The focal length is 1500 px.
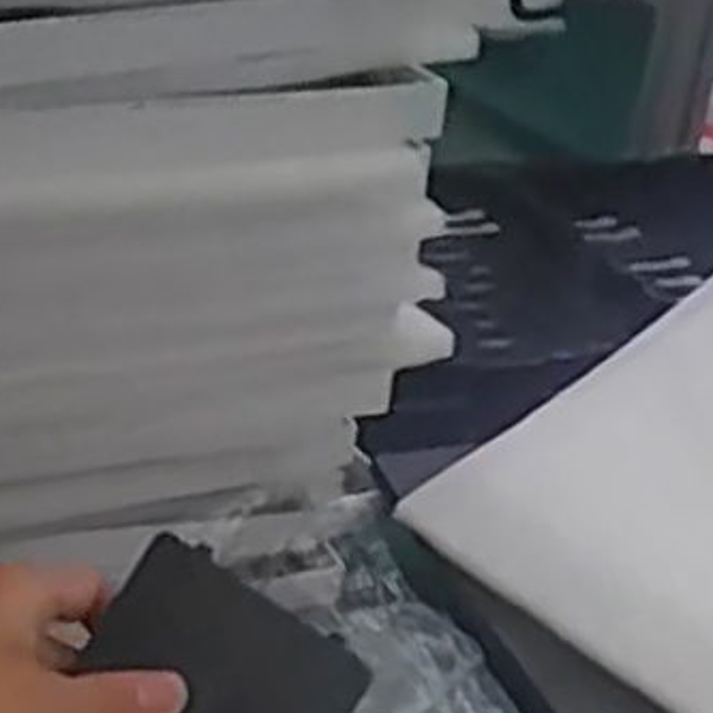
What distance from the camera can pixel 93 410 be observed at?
0.554m

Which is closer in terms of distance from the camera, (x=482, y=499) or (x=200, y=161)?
(x=200, y=161)

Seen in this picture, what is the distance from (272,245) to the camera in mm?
540

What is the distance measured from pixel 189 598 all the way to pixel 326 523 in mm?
187

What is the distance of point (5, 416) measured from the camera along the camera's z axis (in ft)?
1.779

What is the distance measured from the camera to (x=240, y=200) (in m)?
0.521

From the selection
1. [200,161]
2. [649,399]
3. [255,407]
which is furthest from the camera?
[649,399]

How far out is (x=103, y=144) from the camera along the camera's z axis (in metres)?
0.507

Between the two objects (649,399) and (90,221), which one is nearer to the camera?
(90,221)

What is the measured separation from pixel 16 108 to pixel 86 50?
3.1cm

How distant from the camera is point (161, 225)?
51.3 cm

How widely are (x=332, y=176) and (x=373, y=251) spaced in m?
0.041

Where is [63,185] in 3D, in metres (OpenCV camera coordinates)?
(-0.097, -0.056, 0.496)

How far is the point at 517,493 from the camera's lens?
68.3 centimetres

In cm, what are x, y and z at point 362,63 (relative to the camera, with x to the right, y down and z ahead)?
(0.2, -10.5, 55.6)

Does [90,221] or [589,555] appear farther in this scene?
[589,555]

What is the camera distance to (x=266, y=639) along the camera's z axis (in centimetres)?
46.8

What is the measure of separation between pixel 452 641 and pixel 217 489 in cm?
11.6

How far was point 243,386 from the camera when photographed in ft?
1.904

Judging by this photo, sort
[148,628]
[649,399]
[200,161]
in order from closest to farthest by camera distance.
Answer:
[148,628] → [200,161] → [649,399]

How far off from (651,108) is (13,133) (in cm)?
81.6

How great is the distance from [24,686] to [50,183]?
17.0cm

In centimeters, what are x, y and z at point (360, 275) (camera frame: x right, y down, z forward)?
(0.1, -3.0, 56.8)
